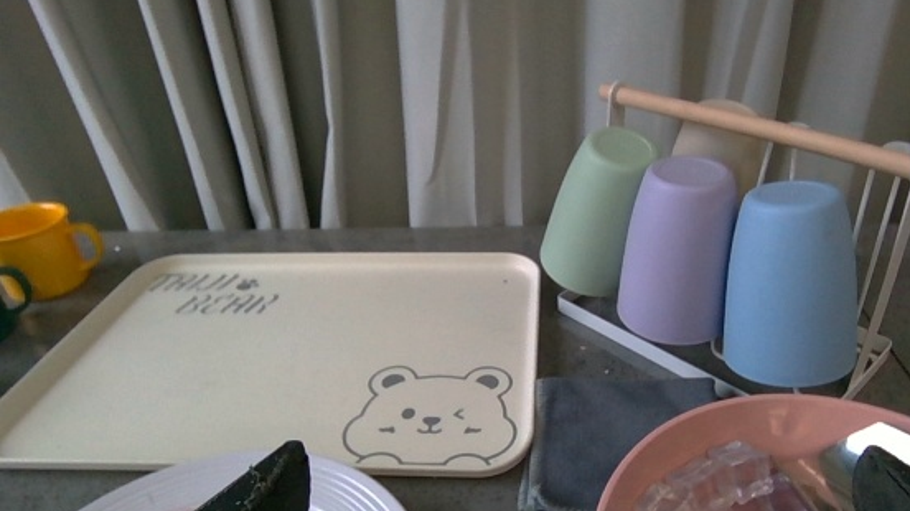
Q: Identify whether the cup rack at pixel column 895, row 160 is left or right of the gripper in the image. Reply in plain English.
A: Horizontally, the cup rack at pixel column 895, row 160 is offset from the gripper to the right.
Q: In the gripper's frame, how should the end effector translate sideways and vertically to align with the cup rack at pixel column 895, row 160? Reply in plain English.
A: Aligning the claw with the cup rack at pixel column 895, row 160 in the tool frame takes 7.8 inches right and 1.5 inches down.
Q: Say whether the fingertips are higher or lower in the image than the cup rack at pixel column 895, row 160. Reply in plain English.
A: In the image, the fingertips appear lower than the cup rack at pixel column 895, row 160.
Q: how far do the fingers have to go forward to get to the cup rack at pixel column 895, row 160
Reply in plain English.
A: In the gripper's forward direction, the gap from the tips to the cup rack at pixel column 895, row 160 measures 11.3 inches.
